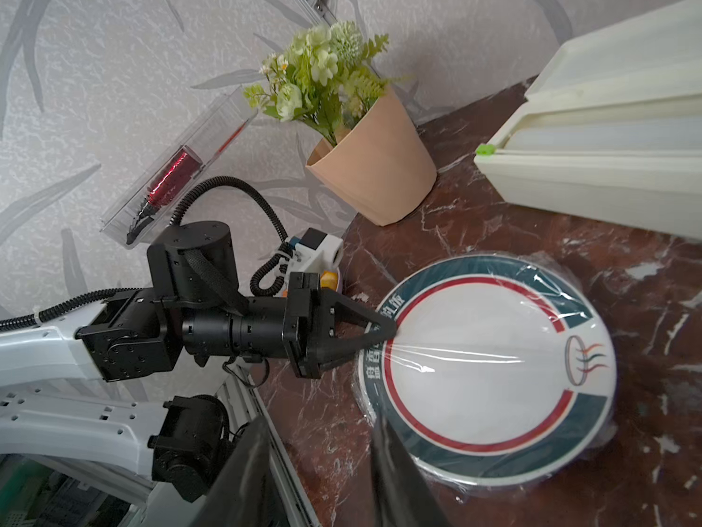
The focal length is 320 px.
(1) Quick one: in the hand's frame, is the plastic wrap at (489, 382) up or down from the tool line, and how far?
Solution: 4.1 in down
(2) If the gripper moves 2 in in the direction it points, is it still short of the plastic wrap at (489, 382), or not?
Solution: yes
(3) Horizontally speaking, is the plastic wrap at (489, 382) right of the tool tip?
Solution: yes
